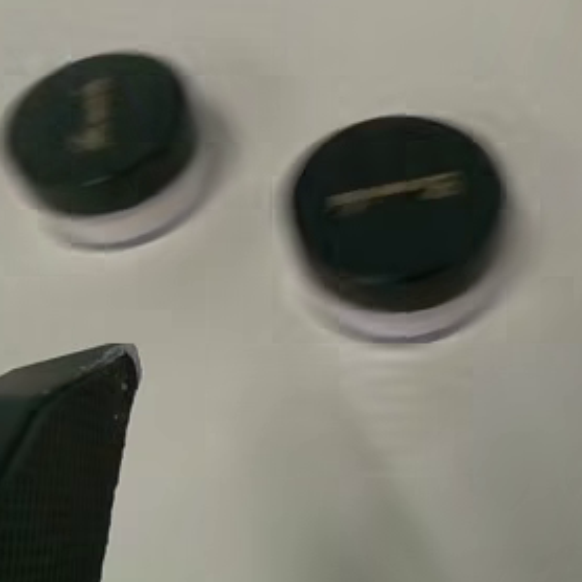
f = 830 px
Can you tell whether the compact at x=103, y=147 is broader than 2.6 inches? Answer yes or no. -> no
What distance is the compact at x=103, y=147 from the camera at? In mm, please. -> 216 millimetres
